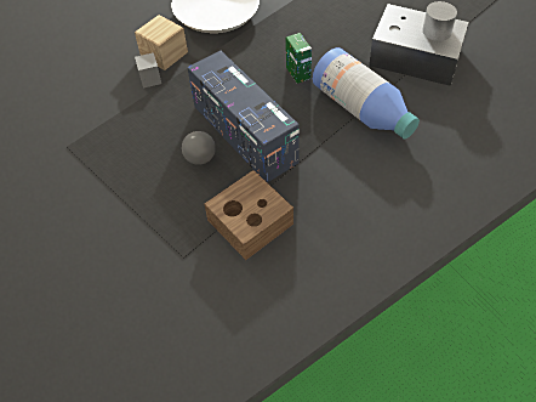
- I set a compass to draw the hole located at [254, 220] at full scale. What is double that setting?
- approximately 1.7 centimetres
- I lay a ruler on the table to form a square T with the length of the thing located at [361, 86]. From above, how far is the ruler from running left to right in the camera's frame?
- approximately 37 degrees
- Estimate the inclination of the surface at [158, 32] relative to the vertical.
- approximately 90 degrees
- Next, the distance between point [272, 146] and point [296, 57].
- approximately 16.3 centimetres
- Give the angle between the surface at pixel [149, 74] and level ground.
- approximately 89 degrees
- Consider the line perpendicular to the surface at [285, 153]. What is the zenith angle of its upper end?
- approximately 90 degrees
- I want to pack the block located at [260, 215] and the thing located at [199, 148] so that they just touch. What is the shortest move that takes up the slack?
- approximately 5.7 centimetres
